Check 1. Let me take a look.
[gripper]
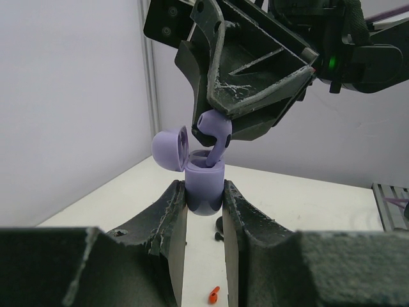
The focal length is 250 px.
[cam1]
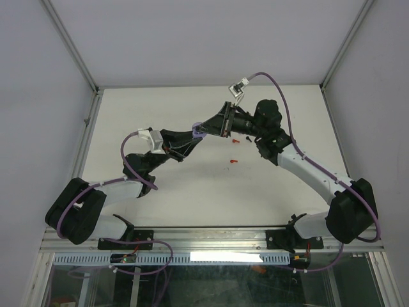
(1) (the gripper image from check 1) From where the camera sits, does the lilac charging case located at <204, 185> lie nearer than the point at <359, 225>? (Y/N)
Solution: Y.
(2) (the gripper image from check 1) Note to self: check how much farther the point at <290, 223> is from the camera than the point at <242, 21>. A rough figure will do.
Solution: Approximately 380 millimeters.
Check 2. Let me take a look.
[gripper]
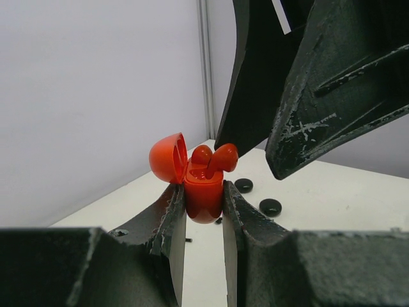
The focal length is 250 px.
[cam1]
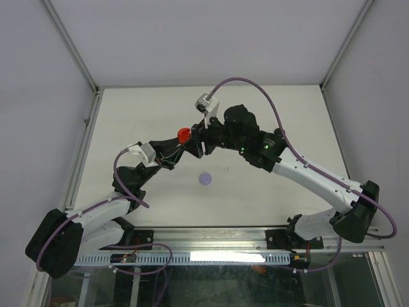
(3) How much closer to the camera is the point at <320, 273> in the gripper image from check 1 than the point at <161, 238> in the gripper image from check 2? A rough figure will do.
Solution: 40 millimeters.
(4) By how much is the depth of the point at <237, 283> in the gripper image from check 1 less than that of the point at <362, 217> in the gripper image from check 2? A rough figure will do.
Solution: 448 millimeters.
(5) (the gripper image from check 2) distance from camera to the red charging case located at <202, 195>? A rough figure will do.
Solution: Approximately 122 millimeters.
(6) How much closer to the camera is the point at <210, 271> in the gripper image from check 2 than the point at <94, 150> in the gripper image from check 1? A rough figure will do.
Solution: 282 millimeters.
